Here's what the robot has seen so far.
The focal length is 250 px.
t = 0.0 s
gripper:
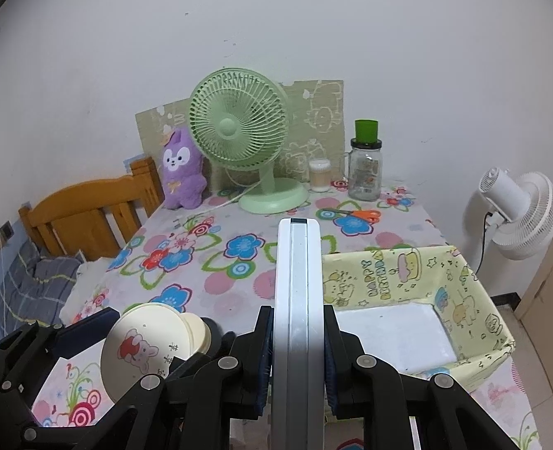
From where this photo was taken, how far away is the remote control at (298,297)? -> 100 millimetres
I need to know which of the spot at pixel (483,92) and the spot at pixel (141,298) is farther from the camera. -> The spot at pixel (483,92)
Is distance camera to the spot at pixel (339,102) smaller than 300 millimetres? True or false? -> False
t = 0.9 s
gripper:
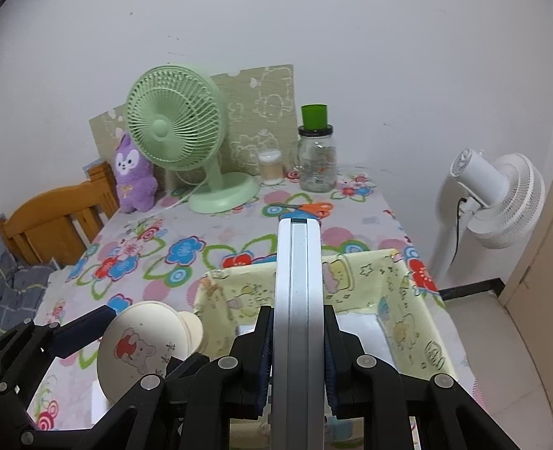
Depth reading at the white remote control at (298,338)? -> 89 millimetres
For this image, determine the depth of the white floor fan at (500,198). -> 454 millimetres
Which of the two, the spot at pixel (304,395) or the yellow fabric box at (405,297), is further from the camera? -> The yellow fabric box at (405,297)
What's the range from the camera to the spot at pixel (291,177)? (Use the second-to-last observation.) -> 713 millimetres
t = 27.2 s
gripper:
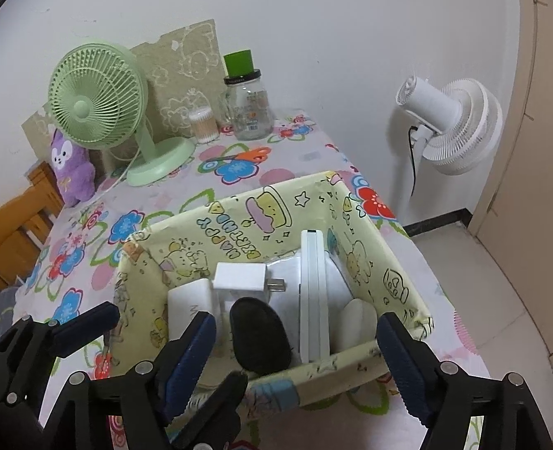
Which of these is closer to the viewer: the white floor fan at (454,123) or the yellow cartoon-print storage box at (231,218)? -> The yellow cartoon-print storage box
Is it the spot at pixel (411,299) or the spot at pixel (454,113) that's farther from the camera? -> The spot at pixel (454,113)
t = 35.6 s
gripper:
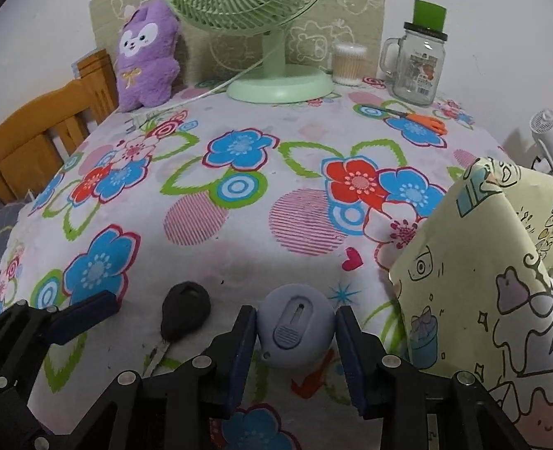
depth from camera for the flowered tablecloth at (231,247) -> 170 millimetres
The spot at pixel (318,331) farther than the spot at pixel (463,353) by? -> 44 millimetres
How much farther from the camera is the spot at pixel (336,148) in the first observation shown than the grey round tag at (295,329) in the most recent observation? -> 548 millimetres
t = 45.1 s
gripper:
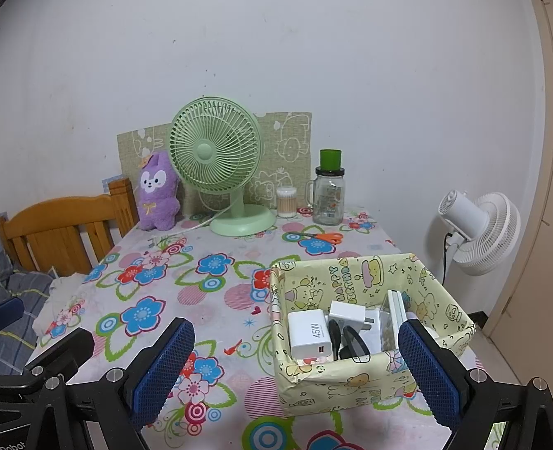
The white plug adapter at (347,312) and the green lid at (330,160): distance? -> 390 millimetres
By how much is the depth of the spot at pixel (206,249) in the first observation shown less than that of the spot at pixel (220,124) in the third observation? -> 106 millimetres
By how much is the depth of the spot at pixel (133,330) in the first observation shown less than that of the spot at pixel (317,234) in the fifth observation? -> 455 millimetres
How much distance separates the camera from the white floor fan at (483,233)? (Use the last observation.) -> 568 millimetres
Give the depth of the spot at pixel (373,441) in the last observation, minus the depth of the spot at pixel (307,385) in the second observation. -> 90 millimetres
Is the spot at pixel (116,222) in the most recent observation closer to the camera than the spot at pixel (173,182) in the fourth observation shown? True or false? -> False
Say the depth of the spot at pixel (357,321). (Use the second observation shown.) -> 266 millimetres
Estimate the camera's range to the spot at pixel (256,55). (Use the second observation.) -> 504 millimetres
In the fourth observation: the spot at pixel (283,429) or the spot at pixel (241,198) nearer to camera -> The spot at pixel (283,429)
